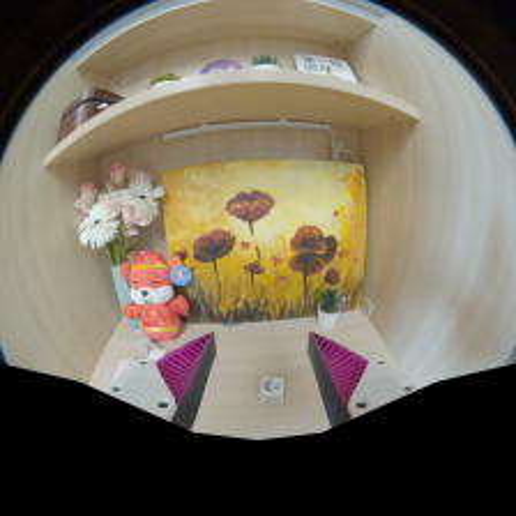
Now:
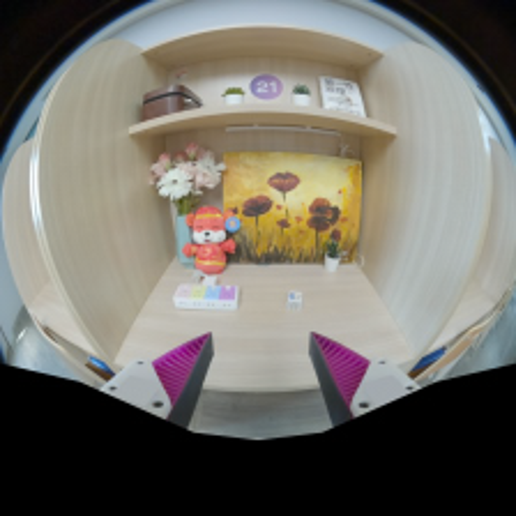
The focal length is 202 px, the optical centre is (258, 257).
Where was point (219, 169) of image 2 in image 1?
[156, 196]
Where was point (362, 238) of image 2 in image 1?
[369, 275]
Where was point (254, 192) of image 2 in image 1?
[207, 225]
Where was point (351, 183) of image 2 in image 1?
[351, 198]
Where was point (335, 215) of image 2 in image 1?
[330, 249]
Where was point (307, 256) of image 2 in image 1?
[292, 310]
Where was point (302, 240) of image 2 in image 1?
[284, 289]
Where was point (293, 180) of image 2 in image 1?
[264, 202]
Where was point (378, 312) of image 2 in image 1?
hidden
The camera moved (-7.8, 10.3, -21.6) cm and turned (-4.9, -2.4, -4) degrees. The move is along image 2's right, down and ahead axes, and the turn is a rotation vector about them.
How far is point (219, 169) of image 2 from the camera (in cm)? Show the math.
Same point in image 1: (156, 196)
Lens distortion: too large to triangulate
Depth by eye ≈ 61.0 cm
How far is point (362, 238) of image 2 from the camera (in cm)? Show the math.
Same point in image 1: (369, 275)
Lens distortion: too large to triangulate
Depth by eye ≈ 68.3 cm
